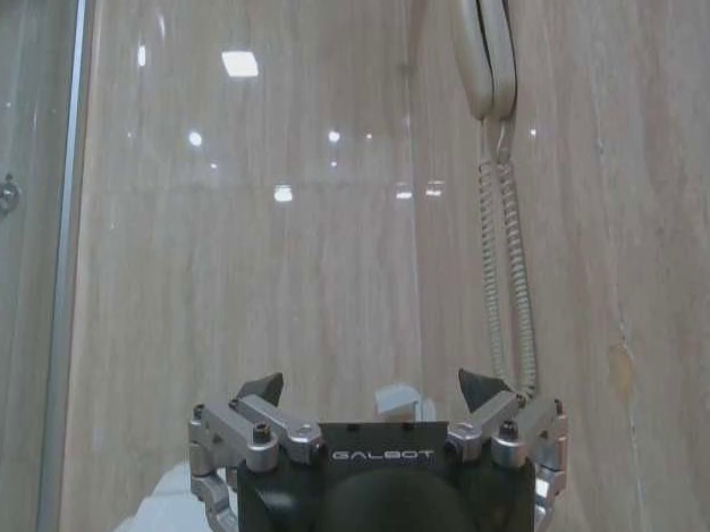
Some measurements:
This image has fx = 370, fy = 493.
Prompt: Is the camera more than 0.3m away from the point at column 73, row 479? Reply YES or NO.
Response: YES

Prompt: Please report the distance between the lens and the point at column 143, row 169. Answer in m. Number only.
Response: 0.824

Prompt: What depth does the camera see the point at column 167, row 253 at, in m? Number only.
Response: 0.795

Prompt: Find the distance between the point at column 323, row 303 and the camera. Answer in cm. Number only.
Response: 77.8

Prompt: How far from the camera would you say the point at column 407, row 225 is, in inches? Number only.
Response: 31.4

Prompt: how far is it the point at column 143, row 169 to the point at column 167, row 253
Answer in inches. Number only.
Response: 6.3

